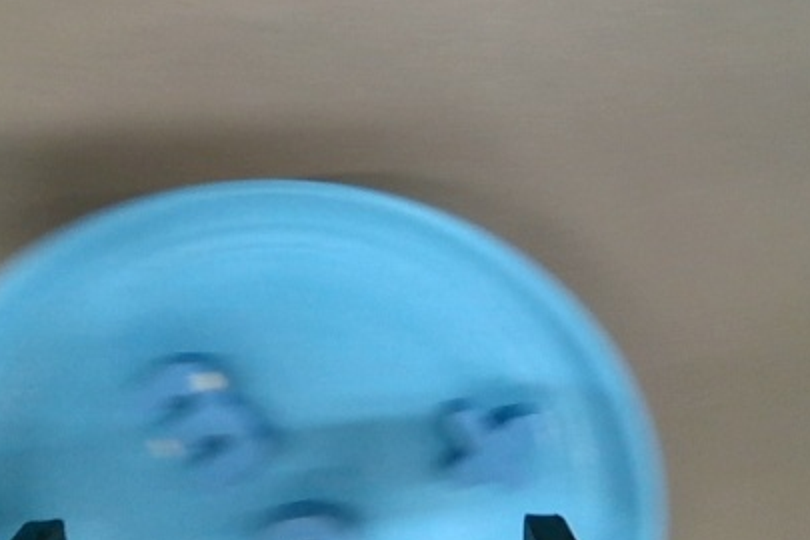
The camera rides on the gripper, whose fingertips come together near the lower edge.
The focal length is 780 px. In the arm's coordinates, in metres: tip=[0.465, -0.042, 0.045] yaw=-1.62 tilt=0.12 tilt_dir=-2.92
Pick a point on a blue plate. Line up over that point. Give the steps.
Blue plate: pixel (291, 403)
Going straight down, the gripper lands at: (299, 430)
Error right in the picture ≈ -0.002 m
Error up in the picture ≈ 0.008 m
Picture right, in the arm's axes = (cos(yaw), sin(yaw)) = (cos(-1.62), sin(-1.62)) = (-0.049, -0.999)
Picture up, in the arm's axes = (-sin(yaw), cos(yaw)) = (0.999, -0.049)
Move = error right × picture right + error up × picture up = -0.002 × (-0.049, -0.999) + 0.008 × (0.999, -0.049) = (0.008, 0.002) m
New position = tip + move = (0.465, -0.042) + (0.008, 0.002) = (0.473, -0.040) m
Distance to move = √(0.008² + 0.002²) = 0.008 m
Lined up to begin with (within 0.02 m)? 0.008 < 0.02, so yes
